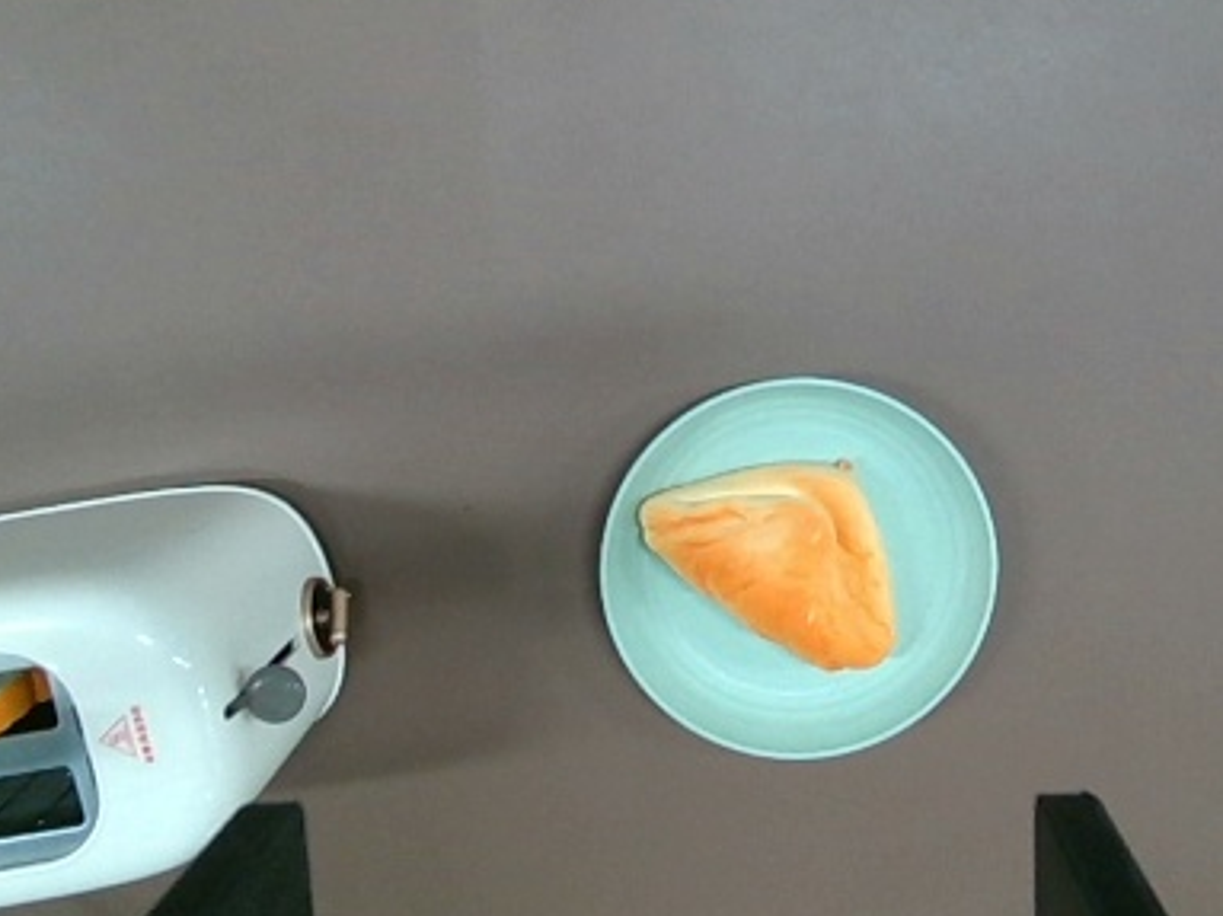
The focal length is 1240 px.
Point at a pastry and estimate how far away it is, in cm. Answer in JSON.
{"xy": [780, 563], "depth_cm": 59.2}
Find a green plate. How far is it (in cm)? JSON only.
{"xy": [688, 649], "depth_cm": 63.7}
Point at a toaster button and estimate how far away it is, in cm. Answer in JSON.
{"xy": [269, 694], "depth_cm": 50.2}
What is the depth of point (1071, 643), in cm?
65.3
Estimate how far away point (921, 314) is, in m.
0.622
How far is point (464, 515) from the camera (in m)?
0.632
